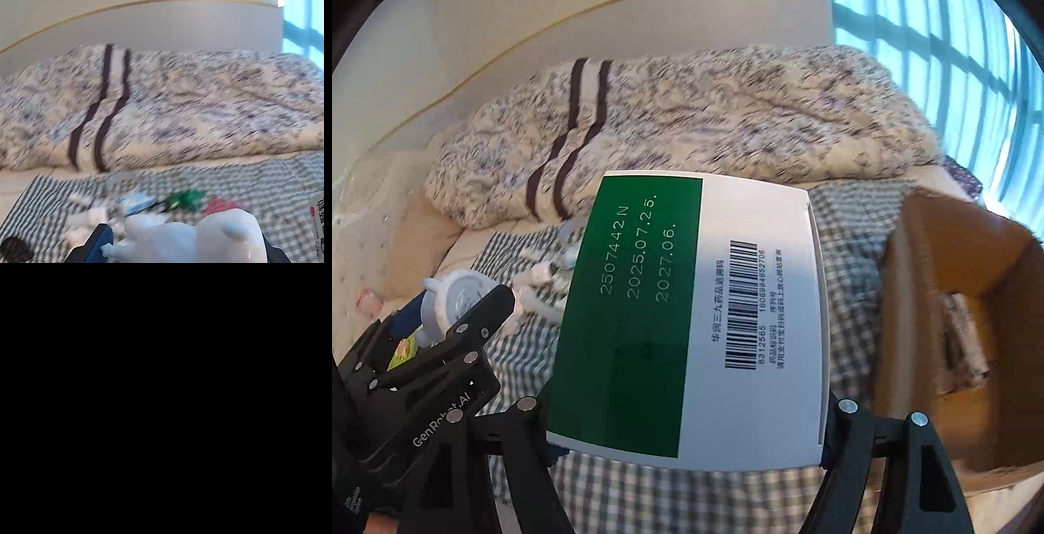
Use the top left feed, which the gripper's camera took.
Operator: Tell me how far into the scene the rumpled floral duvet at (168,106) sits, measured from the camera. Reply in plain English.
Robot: It's roughly 75.5 cm from the lens.
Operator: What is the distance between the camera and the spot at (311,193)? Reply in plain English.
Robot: Around 36.2 cm.
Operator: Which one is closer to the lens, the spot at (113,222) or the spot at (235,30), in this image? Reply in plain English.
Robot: The spot at (113,222).
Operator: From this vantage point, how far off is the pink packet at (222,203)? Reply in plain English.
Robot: Maybe 38.5 cm.
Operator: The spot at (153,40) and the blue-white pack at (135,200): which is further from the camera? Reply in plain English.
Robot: The spot at (153,40).
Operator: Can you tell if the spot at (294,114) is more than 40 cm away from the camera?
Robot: yes
